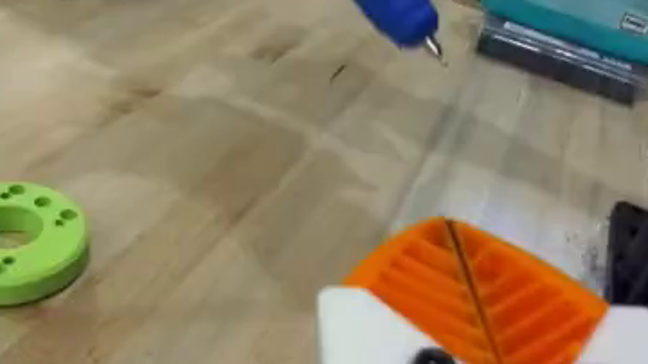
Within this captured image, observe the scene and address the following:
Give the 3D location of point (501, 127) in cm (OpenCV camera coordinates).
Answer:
(17.1, -5.3, 65.1)

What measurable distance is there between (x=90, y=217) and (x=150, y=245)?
0.149 feet

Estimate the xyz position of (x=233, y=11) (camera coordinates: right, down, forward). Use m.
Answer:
(-0.102, -0.190, 0.740)

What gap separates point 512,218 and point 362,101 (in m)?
0.186

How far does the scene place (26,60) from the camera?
553 mm

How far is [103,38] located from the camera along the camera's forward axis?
2.027ft

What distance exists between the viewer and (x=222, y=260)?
1.337 ft

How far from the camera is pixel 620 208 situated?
54.1 cm

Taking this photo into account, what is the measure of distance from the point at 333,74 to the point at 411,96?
8.0 centimetres

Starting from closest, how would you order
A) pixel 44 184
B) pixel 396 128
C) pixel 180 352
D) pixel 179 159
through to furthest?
pixel 180 352, pixel 44 184, pixel 179 159, pixel 396 128

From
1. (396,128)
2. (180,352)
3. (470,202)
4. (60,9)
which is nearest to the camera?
(180,352)

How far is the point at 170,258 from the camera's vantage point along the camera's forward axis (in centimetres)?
39.8

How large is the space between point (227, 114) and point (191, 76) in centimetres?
7.0

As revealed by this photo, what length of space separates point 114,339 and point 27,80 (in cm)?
28.5

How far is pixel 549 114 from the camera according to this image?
0.701m

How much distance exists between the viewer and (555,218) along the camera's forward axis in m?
0.536

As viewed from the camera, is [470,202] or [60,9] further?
[60,9]

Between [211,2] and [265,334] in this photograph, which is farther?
[211,2]

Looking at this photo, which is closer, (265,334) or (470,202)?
(265,334)

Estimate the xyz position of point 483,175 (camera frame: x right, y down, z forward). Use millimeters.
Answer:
(135, -5, 568)

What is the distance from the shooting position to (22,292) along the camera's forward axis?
33.6cm

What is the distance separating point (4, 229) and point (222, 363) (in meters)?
0.156

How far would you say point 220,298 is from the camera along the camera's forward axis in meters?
0.381
